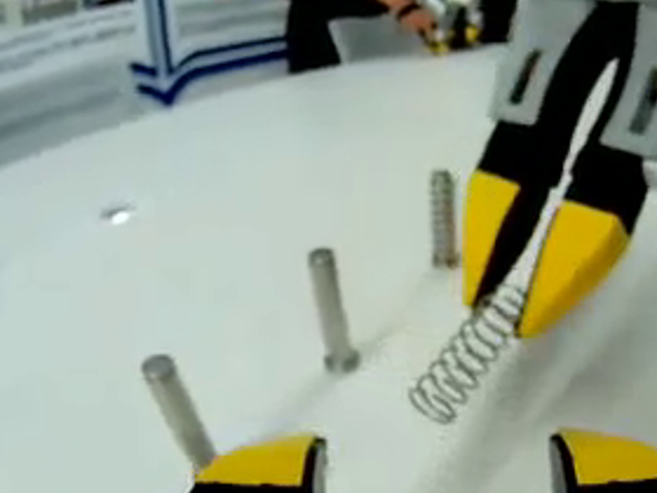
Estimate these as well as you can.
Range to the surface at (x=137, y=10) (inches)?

76.9 in.

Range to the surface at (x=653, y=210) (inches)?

12.2 in.

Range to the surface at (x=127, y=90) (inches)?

40.5 in.

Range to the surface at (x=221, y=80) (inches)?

93.2 in.

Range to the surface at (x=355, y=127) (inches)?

25.1 in.

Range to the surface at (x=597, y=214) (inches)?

5.3 in.

